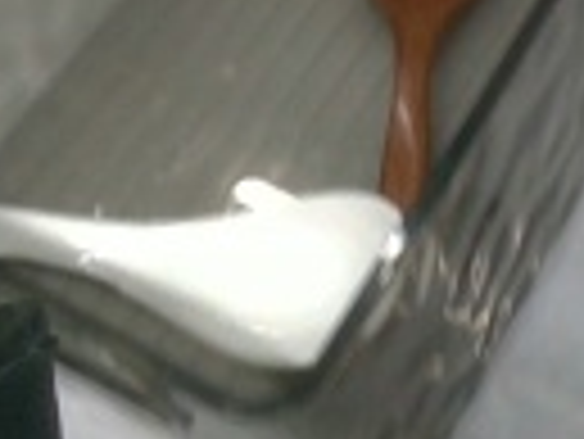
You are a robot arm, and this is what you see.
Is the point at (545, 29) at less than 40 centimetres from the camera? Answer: Yes.
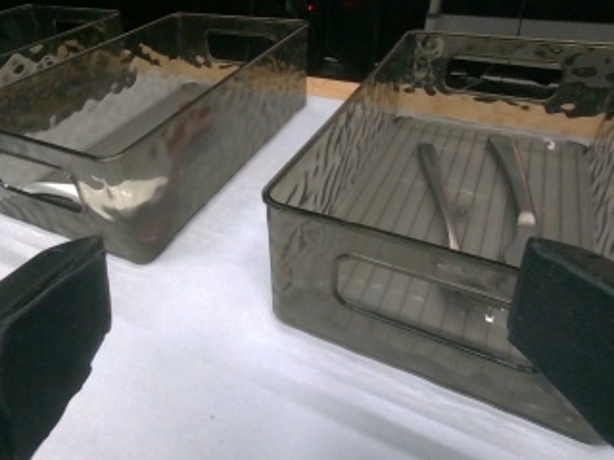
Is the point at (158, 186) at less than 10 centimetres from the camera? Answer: No.
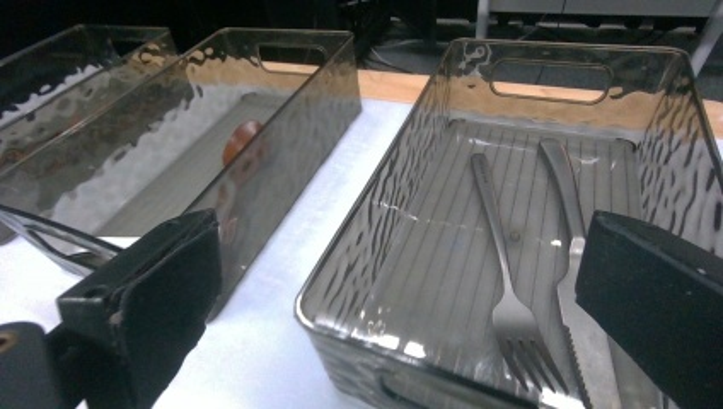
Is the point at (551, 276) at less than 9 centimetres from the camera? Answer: No.
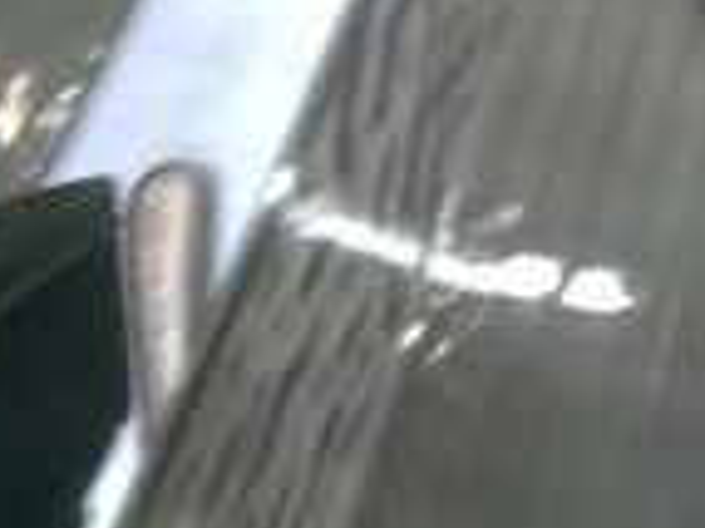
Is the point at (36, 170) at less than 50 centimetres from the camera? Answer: Yes.
